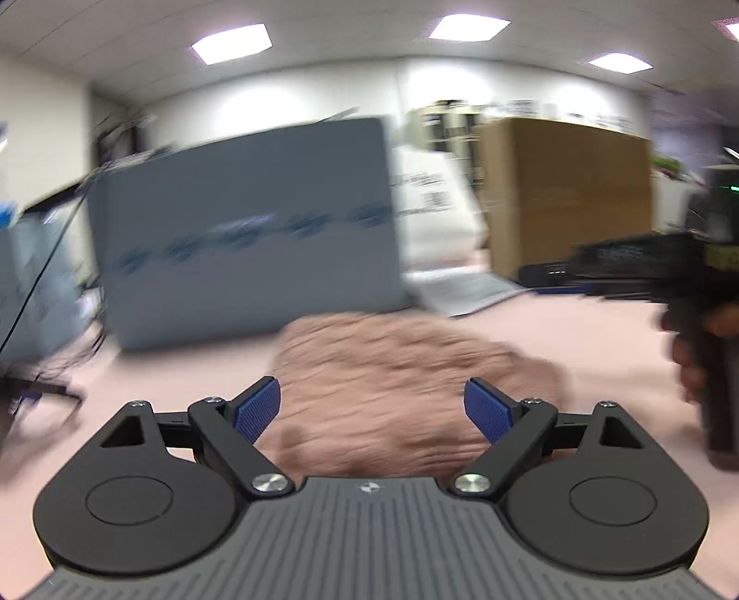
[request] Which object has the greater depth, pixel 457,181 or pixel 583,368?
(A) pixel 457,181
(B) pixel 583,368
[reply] A
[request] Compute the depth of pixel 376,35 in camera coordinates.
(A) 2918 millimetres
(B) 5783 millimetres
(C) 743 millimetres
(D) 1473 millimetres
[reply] A
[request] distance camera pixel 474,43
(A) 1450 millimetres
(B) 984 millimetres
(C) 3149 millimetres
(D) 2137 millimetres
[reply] C
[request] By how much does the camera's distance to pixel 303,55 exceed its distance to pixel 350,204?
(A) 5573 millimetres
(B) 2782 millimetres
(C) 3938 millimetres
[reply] B
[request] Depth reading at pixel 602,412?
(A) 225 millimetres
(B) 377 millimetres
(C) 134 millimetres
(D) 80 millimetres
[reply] D
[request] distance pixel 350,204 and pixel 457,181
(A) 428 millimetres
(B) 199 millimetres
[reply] A
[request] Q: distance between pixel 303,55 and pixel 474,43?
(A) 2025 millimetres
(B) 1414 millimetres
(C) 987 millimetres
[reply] A
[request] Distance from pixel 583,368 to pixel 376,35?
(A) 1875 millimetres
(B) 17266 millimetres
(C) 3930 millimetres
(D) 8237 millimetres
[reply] C
